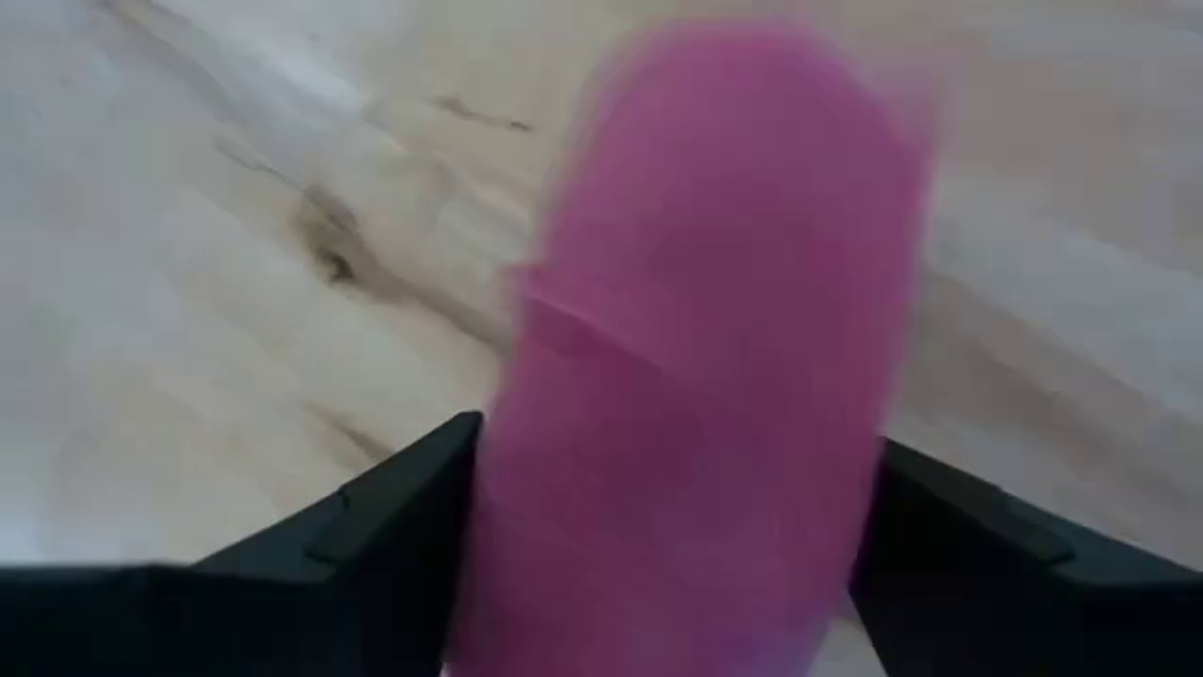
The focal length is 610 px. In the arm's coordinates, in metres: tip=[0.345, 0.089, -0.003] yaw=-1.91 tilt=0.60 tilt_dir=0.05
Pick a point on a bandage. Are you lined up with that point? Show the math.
Bandage: pixel (696, 339)
Going straight down, the gripper lands at: (658, 439)
Error right in the picture ≈ 0.009 m
Error up in the picture ≈ 0.014 m
Picture right, in the arm's axes = (cos(yaw), sin(yaw)) = (cos(-1.91), sin(-1.91)) = (-0.333, -0.943)
Picture up, in the arm's axes = (-sin(yaw), cos(yaw)) = (0.943, -0.333)
Move = error right · picture right + error up · picture up = 0.009 · (-0.333, -0.943) + 0.014 · (0.943, -0.333) = (0.010, -0.013) m
New position = tip + move = (0.345, 0.089) + (0.010, -0.013) = (0.355, 0.076) m
Distance to move = √(0.010² + (-0.013)²) = 0.016 m
Lined up (within 0.02 m)? 0.016 < 0.02, so yes
